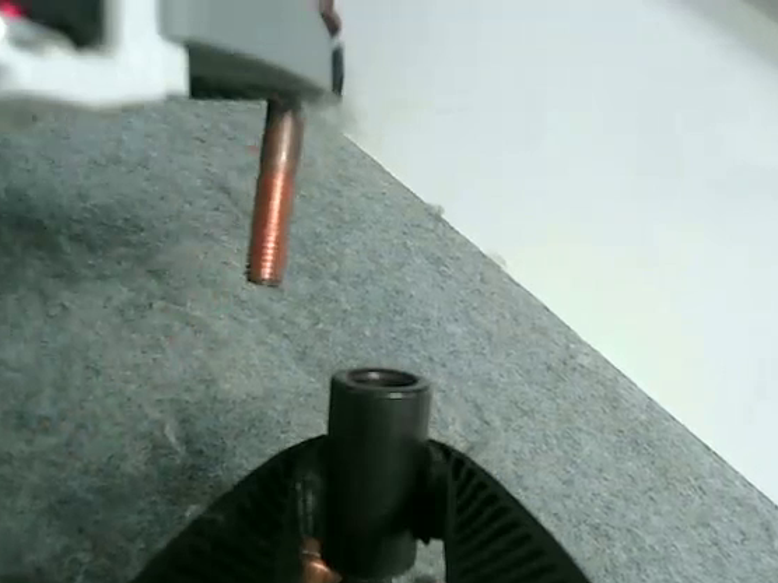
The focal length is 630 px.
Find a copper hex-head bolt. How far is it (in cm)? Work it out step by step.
Pixel: (283, 133)
Opposite edges: (263, 284), (286, 103)
Apparent size = √((286 − 263)² + (284 − 103)²) = 182 px
Real size ≈ 4.2 cm
Depth = focal length × real size / apparent size = 630 × 4.2 / 182 = 14.5 cm
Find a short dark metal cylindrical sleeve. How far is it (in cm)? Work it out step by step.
Pixel: (379, 408)
Opposite edges: (370, 578), (379, 369)
Apparent size = √((379 − 370)² + (578 − 369)²) = 209 px
Real size ≈ 4.2 cm
Depth = focal length × real size / apparent size = 630 × 4.2 / 209 = 12.7 cm
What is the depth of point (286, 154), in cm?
14.9
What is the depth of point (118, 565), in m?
0.191
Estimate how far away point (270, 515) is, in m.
0.102
